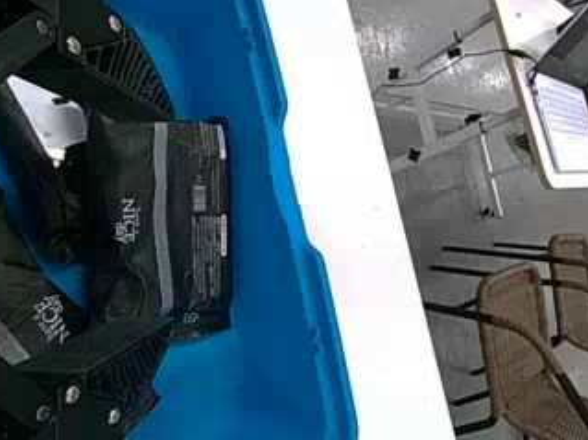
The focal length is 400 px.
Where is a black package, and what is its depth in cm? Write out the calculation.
Location: (155, 196)
Edges: (90, 227), (228, 223)
Apparent size = sqrt((228 - 90)**2 + (227 - 223)**2) = 138 px
Actual size ~ 7.2 cm
Depth = focal length * actual size / apparent size = 400 * 7.2 / 138 = 20.9 cm
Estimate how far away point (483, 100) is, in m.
2.48
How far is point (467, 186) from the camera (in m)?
2.05
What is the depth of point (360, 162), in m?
0.39
